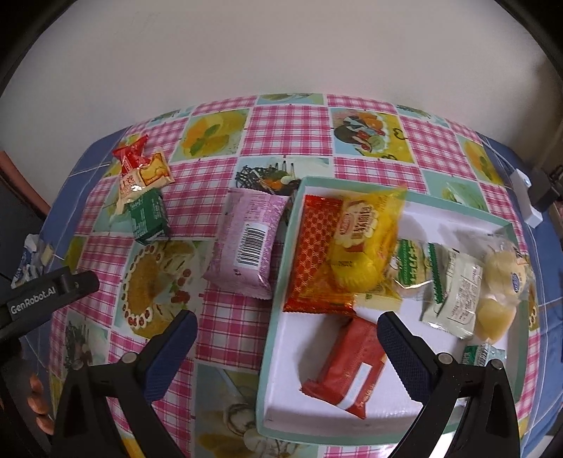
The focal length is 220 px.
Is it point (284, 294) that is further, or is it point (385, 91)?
point (385, 91)

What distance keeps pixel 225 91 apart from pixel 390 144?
0.311m

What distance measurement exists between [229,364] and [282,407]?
0.194 feet

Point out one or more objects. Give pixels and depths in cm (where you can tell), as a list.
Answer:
- pink pack (246,240): 17.5 cm
- red pack (348,373): 13.1 cm
- yellow pack (362,240): 13.3 cm
- tray (274,356)
- orange pack (313,261): 18.5 cm

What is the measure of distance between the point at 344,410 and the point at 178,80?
55.4 centimetres

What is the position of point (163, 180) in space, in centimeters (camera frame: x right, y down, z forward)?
(-16.2, -9.1, 24.7)

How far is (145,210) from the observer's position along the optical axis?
214mm

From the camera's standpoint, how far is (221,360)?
0.549ft

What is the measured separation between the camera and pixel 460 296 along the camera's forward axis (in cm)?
15.0

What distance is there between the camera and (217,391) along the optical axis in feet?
0.508

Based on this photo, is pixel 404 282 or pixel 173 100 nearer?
pixel 404 282

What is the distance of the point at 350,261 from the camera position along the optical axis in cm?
13.3

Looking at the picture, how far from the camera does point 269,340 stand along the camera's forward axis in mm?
149

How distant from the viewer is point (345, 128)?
0.274 meters

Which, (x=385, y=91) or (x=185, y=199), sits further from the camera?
(x=385, y=91)

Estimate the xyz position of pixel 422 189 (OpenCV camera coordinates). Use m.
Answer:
(0.173, -0.074, 0.228)

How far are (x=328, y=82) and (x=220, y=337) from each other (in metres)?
0.412

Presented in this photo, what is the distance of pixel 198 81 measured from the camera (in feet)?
0.982
